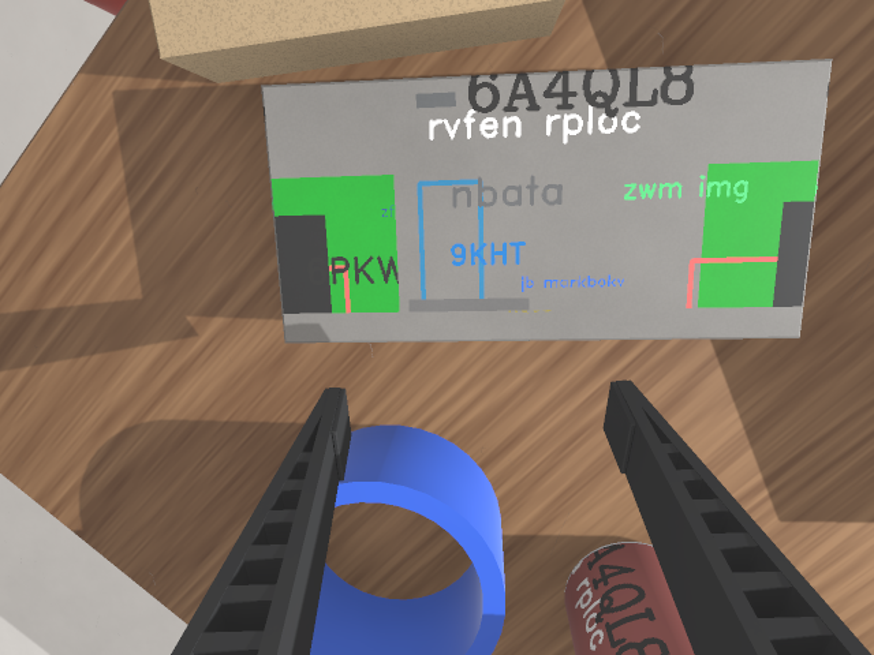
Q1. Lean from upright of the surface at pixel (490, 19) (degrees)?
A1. About 0°.

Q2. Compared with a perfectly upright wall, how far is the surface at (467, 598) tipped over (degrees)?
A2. About 0°.

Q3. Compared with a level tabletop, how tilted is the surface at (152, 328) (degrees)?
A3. About 0°.

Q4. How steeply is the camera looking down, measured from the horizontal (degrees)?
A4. About 76°.

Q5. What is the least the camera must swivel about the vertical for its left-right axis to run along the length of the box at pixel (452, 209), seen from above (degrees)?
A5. About 2°.

